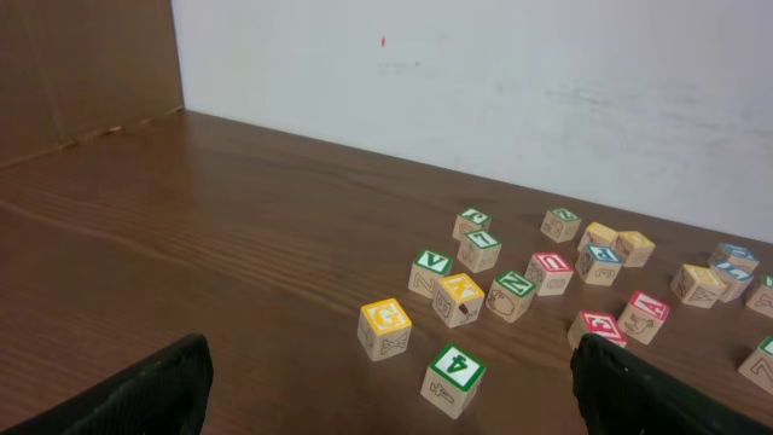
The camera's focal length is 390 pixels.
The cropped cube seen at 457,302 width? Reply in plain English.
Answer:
4.1 cm
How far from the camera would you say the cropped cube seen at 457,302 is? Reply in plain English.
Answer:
It's about 31.6 cm away.
